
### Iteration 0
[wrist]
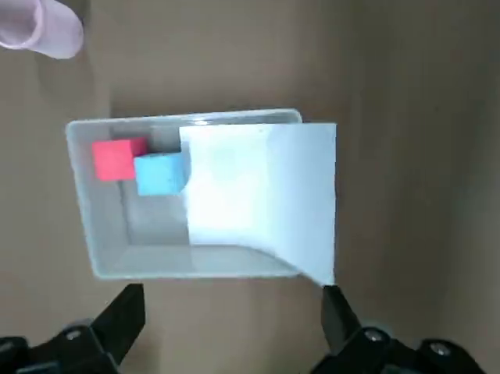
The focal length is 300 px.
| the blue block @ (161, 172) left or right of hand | Left |

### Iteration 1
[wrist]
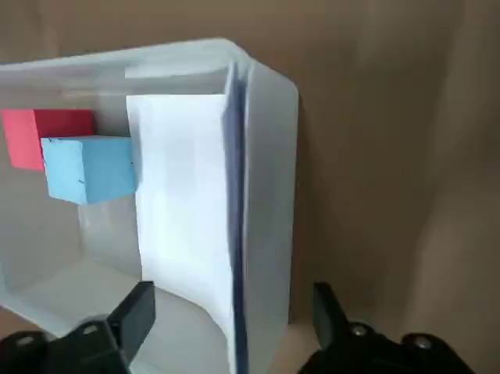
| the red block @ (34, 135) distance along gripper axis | 14.7 centimeters |
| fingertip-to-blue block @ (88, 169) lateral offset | 14.4 centimeters to the left |
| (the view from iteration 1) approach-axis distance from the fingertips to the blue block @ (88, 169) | 12.8 centimeters |

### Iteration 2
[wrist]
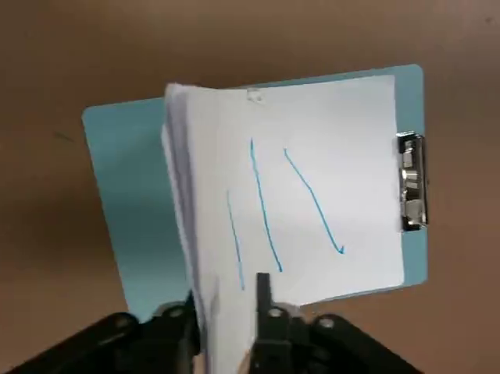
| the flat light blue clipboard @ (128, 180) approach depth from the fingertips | 12.3 centimeters |
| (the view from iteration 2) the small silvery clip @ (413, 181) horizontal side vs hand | Right |
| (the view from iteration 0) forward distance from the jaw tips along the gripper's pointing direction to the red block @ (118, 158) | 30.5 centimeters |

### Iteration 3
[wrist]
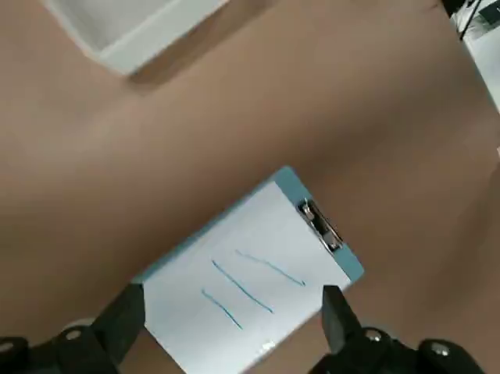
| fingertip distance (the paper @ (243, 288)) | 33.8 centimeters |
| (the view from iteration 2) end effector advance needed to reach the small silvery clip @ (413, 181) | 15.1 centimeters |
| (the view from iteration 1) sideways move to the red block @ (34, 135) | 20.7 centimeters to the left |
